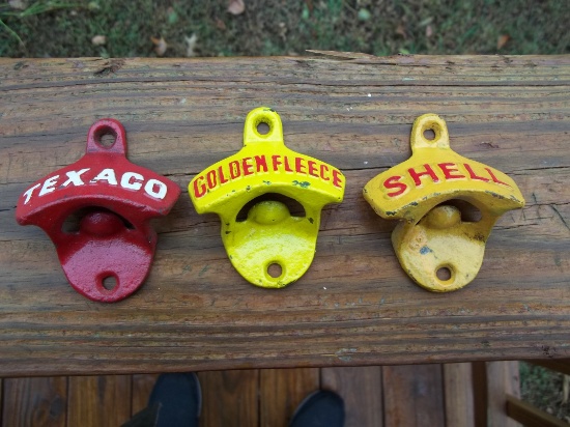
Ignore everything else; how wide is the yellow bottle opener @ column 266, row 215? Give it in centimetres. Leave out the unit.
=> 6.4
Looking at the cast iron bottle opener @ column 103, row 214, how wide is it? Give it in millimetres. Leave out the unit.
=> 67
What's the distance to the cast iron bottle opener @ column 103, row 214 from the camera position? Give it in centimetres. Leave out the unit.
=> 33.9
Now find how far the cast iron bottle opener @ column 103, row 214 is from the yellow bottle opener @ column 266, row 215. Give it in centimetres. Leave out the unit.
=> 7.3
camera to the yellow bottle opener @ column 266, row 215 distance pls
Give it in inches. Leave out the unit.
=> 13.5
